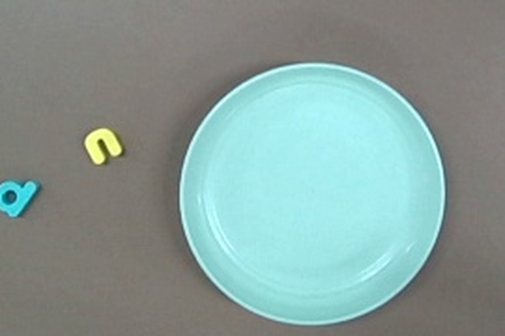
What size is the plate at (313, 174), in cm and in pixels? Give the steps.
Physical span ≈ 19.9 cm
Opposite edges: (180, 194), (444, 194)
Span in the image = 444 − 180 = 264 px
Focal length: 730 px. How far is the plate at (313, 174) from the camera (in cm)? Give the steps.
Distance = focal length × physical span / span in the image = 730 × 19.9 / 264 = 55.0 cm
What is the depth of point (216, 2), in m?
0.555
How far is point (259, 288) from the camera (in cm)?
56.2
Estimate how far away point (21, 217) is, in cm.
55.9
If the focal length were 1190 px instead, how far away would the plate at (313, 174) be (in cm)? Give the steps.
Distance = focal length × physical span / span in the image = 1190 × 19.9 / 264 = 89.7 cm
